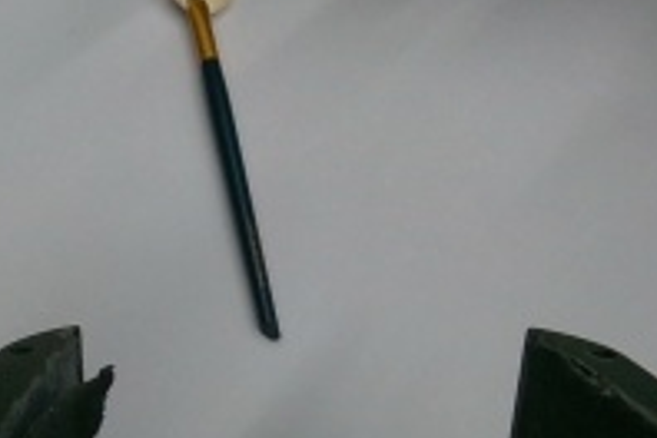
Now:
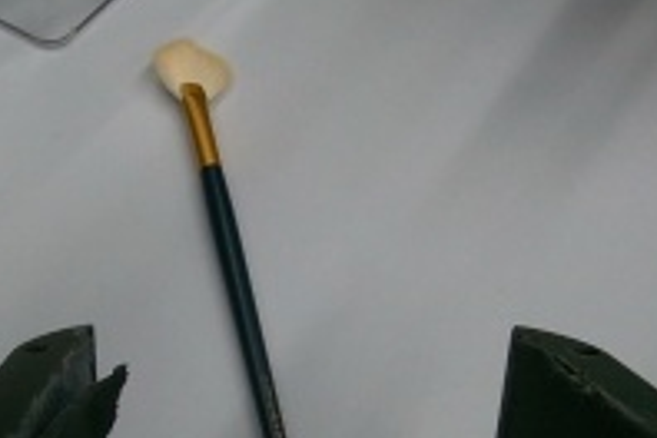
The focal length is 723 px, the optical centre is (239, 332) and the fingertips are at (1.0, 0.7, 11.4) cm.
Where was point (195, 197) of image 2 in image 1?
[196, 90]
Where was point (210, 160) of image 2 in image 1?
[210, 55]
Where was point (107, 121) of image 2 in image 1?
[117, 25]
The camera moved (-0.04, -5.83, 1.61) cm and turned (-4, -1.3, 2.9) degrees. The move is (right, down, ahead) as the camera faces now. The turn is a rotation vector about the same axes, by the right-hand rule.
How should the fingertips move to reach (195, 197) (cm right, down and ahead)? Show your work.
Same point in image 1: (196, 90)
Lens distortion: small
Without the rotation = (196, 90) rotated by (4, 1.3, -2.9) degrees = (198, 35)
Shift in y = 35 - 197 = -162 px
Pixels from centre = 35 - 332 = -297 px
Depth = (focal length * move down - pixels from centre * move ahead) / shift = (723 * (-5.83) - (-297) * 1.61) / (-162) = (-4215.09 - (-478.17)) / (-162) = -3736.92 / (-162) = 23.1 cm
Right of the camera = (x - centre x) * depth / focal length = (195 - 239) * 23.1 / 723 = -1.4 cm
Down from the camera = (y - centre y) * depth / focal length = (197 - 332) * 23.1 / 723 = -4.3 cm
From the fingertips = (right, down, depth) - fingertips = (-1.4, -4.3, 23.1) - (1.0, 0.7, 11.4) = (-2.4, -5.0, 11.7) cm
Between the fingers? no
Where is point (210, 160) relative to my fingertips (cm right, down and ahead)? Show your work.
Same point in image 1: (210, 55)
Lens distortion: small
Without the rotation = (210, 55) rotated by (4, 1.3, -2.9) degrees = (210, -3)
Shift in y = -3 - 160 = -163 px
Pixels from centre = -3 - 332 = -335 px
Depth = (focal length * move down - pixels from centre * move ahead) / shift = (723 * (-5.83) - (-335) * 1.61) / (-163) = (-4215.09 - (-539.35)) / (-163) = -3675.74 / (-163) = 22.6 cm
Right of the camera = (x - centre x) * depth / focal length = (210 - 239) * 22.6 / 723 = -0.9 cm
Down from the camera = (y - centre y) * depth / focal length = (160 - 332) * 22.6 / 723 = -5.4 cm
From the fingertips = (right, down, depth) - fingertips = (-0.9, -5.4, 22.6) - (1.0, 0.7, 11.4) = (-1.9, -6.1, 11.2) cm
Between the fingers? no
